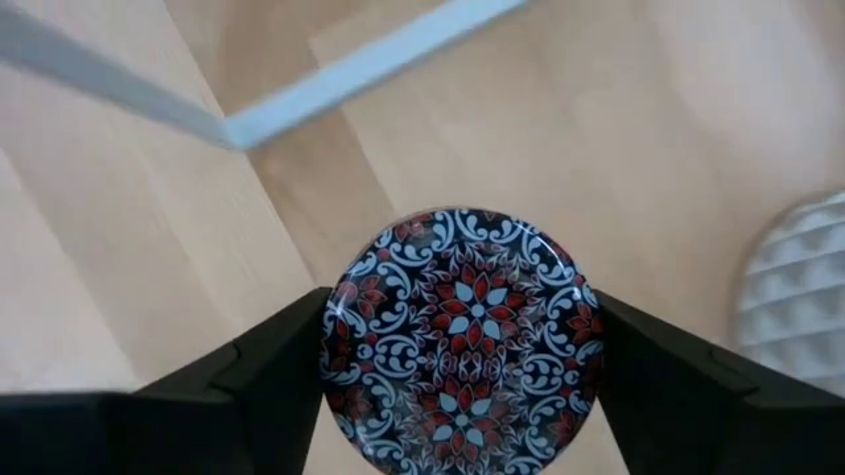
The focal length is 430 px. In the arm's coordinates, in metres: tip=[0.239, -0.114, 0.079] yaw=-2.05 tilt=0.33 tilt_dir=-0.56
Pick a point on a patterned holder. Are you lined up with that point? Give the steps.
Patterned holder: pixel (462, 354)
Where the gripper would land: (462, 309)
Gap right in the picture ≈ -0.003 m
Gap up in the picture ≈ -0.005 m
Picture right, in the arm's axes = (cos(yaw), sin(yaw)) = (cos(-2.05), sin(-2.05)) = (-0.461, -0.887)
Picture up, in the arm's axes = (-sin(yaw), cos(yaw)) = (0.887, -0.461)
Move = gap right × picture right + gap up × picture up = -0.003 × (-0.461, -0.887) + (-0.005) × (0.887, -0.461) = (-0.003, 0.005) m
New position = tip + move = (0.239, -0.114) + (-0.003, 0.005) = (0.236, -0.109) m
Length of the move = √((-0.003)² + 0.005²) = 0.006 m
Lined up (within 0.02 m)? 0.006 < 0.02, so yes
